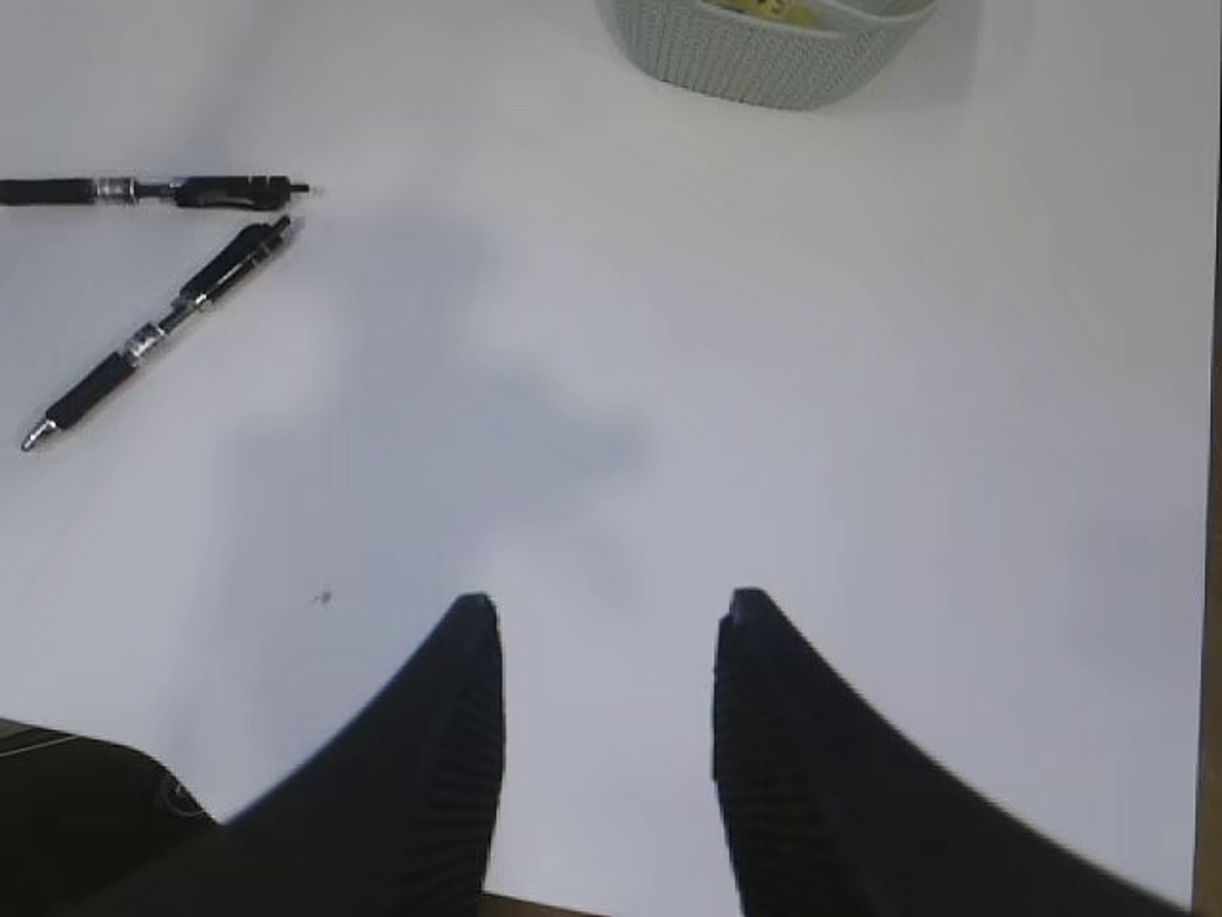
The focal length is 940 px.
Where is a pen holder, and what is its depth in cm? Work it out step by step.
Location: (711, 48)
Edge pixels: (631, 54), (894, 54)
Apparent size = 894 - 631 = 263 px
Physical size ≈ 12.5 cm
Distance from the camera = focal length · physical size / apparent size = 940 · 12.5 / 263 = 44.7 cm
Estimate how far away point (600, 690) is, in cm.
39.8
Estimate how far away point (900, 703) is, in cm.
41.1
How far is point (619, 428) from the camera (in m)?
0.429
